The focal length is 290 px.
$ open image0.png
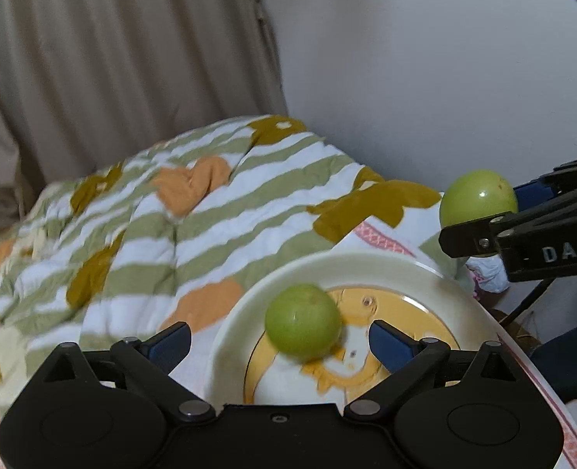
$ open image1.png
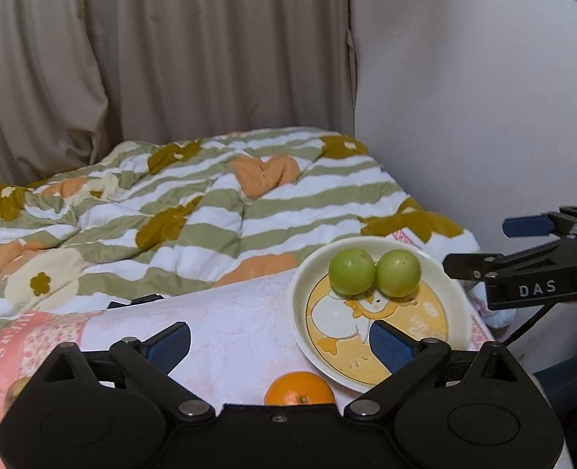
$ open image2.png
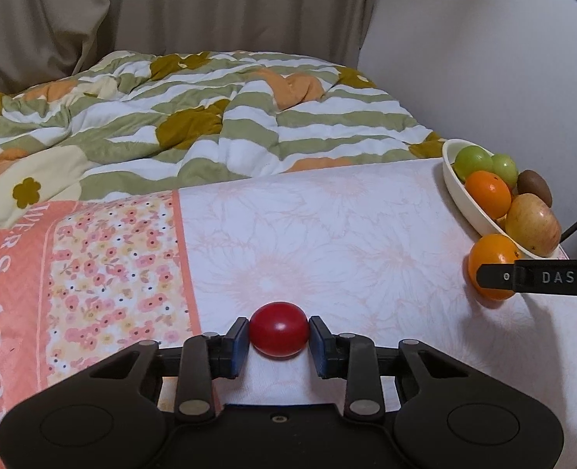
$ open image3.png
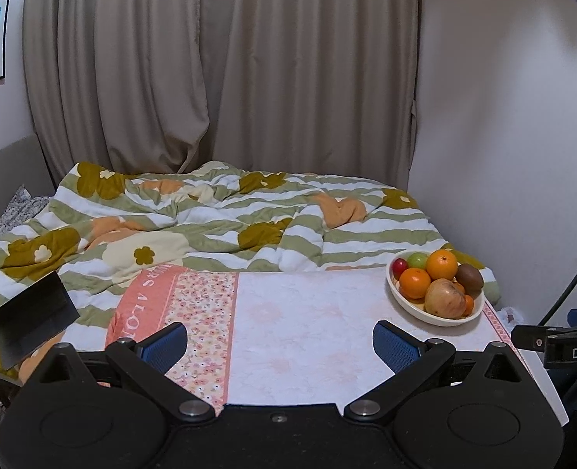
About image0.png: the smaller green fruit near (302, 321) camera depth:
17.9 centimetres
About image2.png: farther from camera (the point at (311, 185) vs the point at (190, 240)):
The point at (311, 185)
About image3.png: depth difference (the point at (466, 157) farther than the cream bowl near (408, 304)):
62.0 centimetres
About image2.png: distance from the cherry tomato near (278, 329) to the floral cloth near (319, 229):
10.4 centimetres
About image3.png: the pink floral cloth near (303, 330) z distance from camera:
41.5 centimetres
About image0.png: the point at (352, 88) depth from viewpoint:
80.4 centimetres
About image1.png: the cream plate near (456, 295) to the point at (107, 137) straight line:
141.0 centimetres
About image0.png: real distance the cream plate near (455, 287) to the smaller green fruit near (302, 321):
12.2 centimetres
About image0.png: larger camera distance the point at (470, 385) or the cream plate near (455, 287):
The cream plate near (455, 287)
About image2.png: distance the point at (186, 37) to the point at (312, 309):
130.1 centimetres
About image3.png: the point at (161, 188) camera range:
114.2 centimetres
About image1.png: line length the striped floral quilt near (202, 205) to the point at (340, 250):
47.6 centimetres
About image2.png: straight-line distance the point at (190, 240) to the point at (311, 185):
11.8 centimetres
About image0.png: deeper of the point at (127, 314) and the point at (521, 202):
The point at (127, 314)
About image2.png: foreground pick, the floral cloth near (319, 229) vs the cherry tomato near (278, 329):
The cherry tomato
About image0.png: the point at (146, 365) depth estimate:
7.6 centimetres
